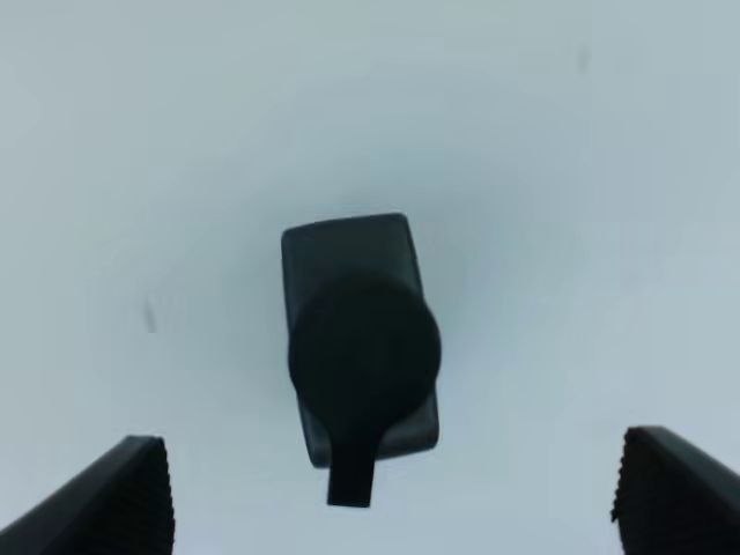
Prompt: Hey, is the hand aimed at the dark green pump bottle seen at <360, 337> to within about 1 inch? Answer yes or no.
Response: Yes

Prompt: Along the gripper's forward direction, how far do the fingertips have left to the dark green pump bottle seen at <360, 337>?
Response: 0.024 meters.

